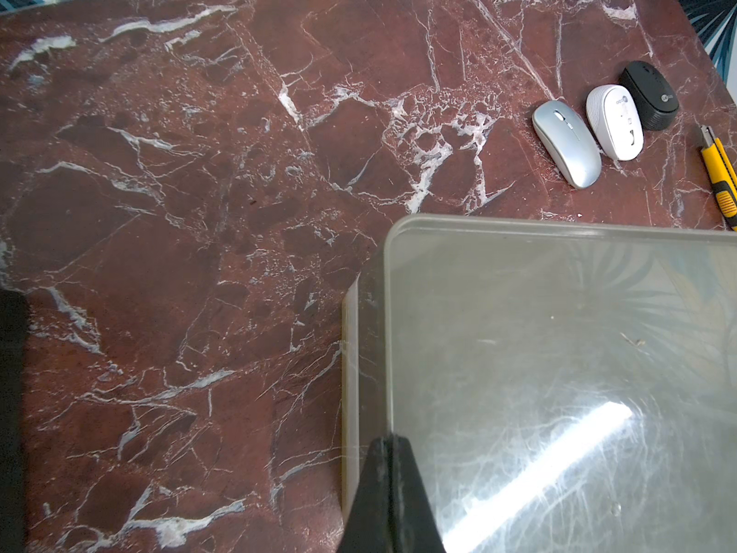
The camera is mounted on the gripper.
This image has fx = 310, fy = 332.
Operator: Is the silver mouse seen at (x=566, y=137) more than 0.033 m wide?
Robot: Yes.
Operator: Hey, the place where the silver mouse seen at (x=566, y=137) is: how would the white mouse seen at (x=612, y=114) have to move to get there, in the camera's left/right, up/down and forward/back? (Unit: meters)
Robot: Left by 0.069 m, down by 0.035 m, back by 0.017 m.
